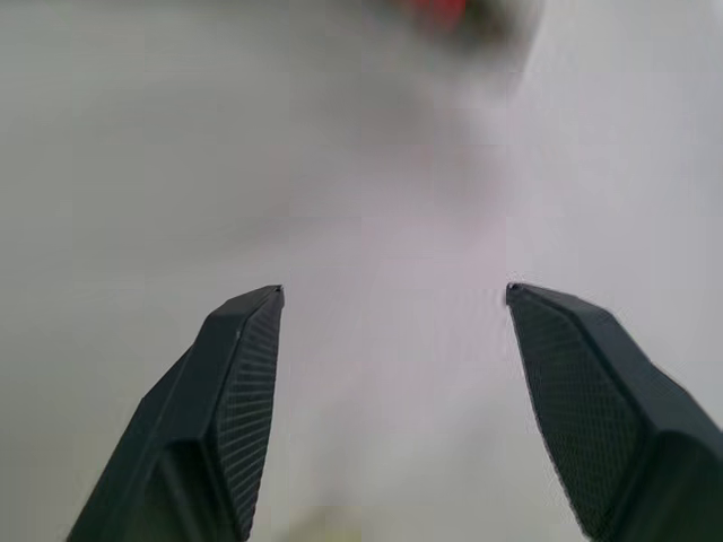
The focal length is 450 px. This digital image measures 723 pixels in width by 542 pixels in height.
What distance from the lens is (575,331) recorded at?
72 mm

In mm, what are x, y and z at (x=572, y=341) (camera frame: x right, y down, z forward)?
(35, 11, 72)

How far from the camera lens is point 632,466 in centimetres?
5.9

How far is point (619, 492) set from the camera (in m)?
0.061

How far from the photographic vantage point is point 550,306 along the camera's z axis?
0.082m

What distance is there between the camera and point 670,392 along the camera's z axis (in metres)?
0.062

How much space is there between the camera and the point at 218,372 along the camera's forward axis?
0.065 m

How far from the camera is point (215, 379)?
64 millimetres

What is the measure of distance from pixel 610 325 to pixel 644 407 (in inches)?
0.65

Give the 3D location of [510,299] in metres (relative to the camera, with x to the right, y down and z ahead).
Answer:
(0.035, 0.007, 0.102)

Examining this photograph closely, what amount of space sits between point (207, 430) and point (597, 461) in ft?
0.185

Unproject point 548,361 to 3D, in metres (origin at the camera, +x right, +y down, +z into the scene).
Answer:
(0.035, 0.017, 0.082)

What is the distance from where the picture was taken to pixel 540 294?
3.46 inches

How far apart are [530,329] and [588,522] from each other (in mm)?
36

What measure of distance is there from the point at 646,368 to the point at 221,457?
2.43 inches

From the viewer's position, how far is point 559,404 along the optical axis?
0.077m
